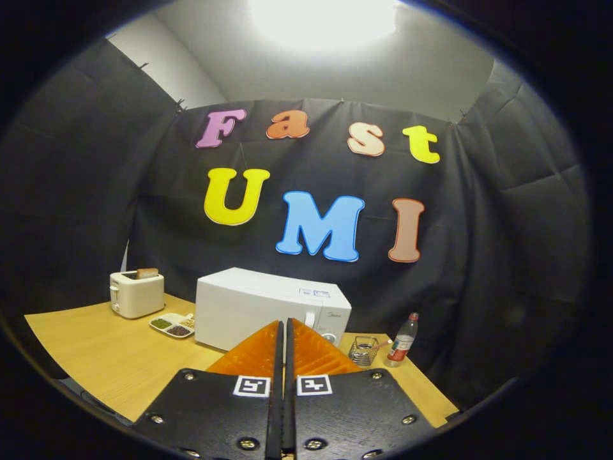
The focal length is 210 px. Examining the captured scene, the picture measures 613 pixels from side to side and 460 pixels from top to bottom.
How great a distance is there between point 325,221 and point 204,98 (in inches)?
87.41

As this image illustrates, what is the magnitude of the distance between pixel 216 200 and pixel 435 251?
39.80 inches

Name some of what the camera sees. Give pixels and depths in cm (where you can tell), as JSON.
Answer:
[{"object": "plastic bottle", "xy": [401, 341], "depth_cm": 46.8}, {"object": "white microwave", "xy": [260, 305], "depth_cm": 45.3}, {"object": "white toaster", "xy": [136, 294], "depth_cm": 48.5}, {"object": "small wire basket", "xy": [363, 350]}, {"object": "wooden table", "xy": [102, 351]}]

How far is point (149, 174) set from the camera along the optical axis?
0.93 m

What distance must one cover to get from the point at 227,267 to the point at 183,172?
0.63 meters

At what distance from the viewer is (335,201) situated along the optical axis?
0.85 metres

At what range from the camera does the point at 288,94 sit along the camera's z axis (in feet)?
6.71

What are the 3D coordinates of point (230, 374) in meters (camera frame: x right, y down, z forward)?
(-0.032, 0.074, 0.067)

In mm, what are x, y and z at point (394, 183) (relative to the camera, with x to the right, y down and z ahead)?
(393, -240, 854)

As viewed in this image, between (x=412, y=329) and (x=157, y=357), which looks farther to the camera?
(x=412, y=329)

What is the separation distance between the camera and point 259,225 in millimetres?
856

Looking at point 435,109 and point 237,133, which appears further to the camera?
point 435,109

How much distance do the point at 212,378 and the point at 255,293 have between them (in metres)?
0.43

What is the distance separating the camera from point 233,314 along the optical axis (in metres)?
0.45

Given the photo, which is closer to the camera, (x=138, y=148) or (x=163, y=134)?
(x=138, y=148)

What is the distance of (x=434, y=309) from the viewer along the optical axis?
0.73 m

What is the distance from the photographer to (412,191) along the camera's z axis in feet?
2.76

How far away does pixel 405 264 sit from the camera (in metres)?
0.79
